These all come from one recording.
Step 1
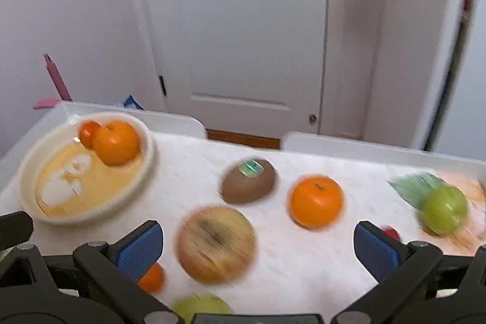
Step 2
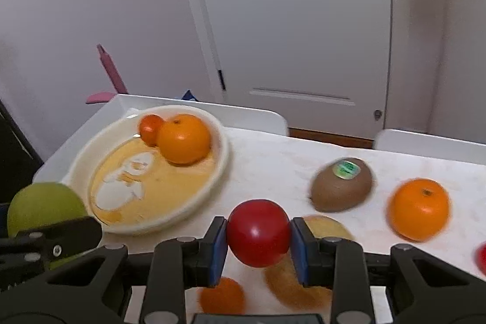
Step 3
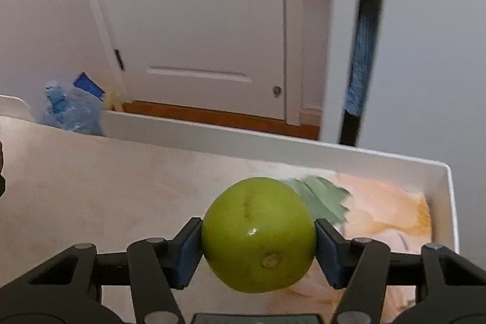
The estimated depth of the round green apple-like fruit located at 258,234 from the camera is 11.2 centimetres.
